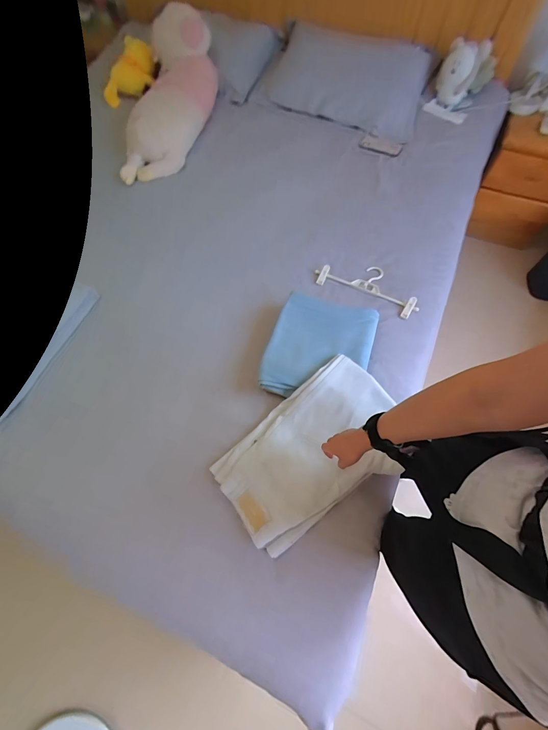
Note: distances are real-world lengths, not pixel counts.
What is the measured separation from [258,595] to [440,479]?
1.563 feet

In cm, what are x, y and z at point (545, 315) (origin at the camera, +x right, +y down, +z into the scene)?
(127.3, -23.1, 139.4)

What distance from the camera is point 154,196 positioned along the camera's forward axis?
3.742 ft

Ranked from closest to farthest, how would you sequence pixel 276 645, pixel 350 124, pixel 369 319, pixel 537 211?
1. pixel 276 645
2. pixel 369 319
3. pixel 350 124
4. pixel 537 211

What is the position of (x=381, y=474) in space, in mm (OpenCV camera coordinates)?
(246, 251, 677)

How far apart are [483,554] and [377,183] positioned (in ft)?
3.896

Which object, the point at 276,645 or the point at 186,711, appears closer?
the point at 276,645

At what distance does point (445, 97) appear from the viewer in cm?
120.6

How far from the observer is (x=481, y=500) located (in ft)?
1.091

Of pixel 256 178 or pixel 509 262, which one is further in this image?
pixel 509 262

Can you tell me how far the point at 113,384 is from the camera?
0.902 metres

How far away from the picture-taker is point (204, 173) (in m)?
1.150

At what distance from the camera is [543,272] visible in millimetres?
1354

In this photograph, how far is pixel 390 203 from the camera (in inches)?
43.63

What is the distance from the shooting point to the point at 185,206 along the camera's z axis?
1.182m

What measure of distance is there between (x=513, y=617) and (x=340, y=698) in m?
0.481

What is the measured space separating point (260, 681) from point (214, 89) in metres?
1.885

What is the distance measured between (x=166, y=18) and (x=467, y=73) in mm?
1119

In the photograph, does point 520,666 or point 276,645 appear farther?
point 276,645

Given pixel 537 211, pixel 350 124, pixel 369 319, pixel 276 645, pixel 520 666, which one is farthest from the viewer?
pixel 537 211

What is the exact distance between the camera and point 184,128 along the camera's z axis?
1.152 meters

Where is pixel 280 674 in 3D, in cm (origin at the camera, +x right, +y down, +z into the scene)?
(1.2, 59.0, 56.6)

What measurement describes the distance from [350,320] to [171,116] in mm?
1054
